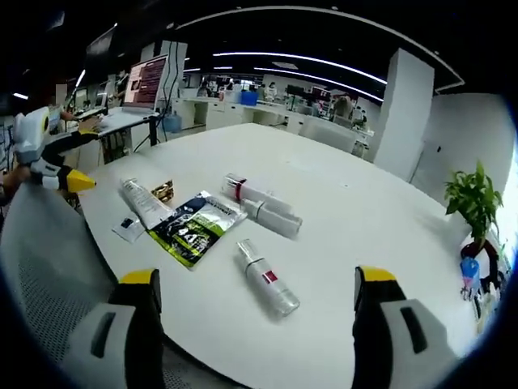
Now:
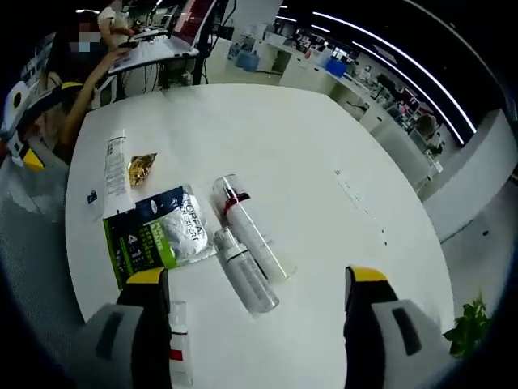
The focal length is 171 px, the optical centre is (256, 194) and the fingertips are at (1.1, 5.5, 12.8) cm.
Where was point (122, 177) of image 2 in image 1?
[153, 198]
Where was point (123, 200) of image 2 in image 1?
[161, 212]
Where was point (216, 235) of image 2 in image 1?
[240, 207]
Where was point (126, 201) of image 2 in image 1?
[165, 211]
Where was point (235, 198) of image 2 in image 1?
[239, 183]
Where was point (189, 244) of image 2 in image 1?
[227, 218]
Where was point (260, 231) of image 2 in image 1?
[264, 190]
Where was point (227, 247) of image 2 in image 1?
[250, 210]
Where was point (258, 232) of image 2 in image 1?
[263, 191]
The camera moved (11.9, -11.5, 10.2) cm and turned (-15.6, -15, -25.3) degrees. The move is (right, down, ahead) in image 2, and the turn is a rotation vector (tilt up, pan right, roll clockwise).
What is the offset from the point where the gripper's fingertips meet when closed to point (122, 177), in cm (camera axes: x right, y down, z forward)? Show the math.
In image 1: (153, 198)
Lens distortion: too large to triangulate
Estimated depth: about 20.6 cm
Right of the camera: about -21.0 cm
Down from the camera: about -2.6 cm
Offset = (right, down, depth) - fingertips = (-21.0, -2.6, 20.6) - (1.1, 5.5, 12.8) = (-22.1, -8.1, 7.8) cm
Between the fingers? no
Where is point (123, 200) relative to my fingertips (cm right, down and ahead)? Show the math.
In image 1: (161, 212)
Lens distortion: too large to triangulate
Estimated depth: about 19.5 cm
Right of the camera: about -19.6 cm
Down from the camera: about 0.9 cm
Offset = (right, down, depth) - fingertips = (-19.6, 0.9, 19.5) - (1.1, 5.5, 12.8) = (-20.7, -4.6, 6.7) cm
Between the fingers? no
